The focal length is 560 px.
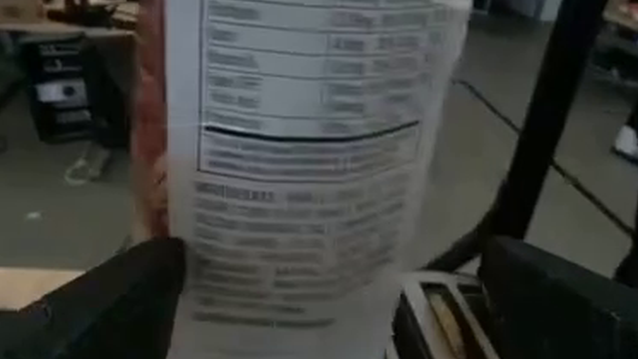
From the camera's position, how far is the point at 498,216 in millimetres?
701

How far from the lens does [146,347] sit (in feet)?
0.285

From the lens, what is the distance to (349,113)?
10.2 centimetres

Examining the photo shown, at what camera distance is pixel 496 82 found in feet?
17.392

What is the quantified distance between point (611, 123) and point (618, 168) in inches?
38.98

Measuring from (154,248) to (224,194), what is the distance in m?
0.019

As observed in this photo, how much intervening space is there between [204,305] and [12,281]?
843 mm

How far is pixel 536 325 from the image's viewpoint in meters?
0.092

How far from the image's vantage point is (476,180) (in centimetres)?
343.5

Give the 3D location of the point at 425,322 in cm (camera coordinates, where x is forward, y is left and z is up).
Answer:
(59.9, -11.2, -15.2)

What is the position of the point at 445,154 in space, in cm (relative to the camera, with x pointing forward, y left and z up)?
(372.3, -83.6, 16.5)

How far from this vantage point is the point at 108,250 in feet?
7.688

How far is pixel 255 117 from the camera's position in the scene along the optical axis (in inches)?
3.99

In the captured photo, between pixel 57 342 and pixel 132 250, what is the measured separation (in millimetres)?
35

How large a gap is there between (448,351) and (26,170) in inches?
110.86

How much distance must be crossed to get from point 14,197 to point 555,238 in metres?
2.744

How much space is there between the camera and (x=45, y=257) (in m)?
2.235

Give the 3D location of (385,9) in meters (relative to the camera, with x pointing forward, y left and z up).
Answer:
(0.096, -0.011, 0.030)
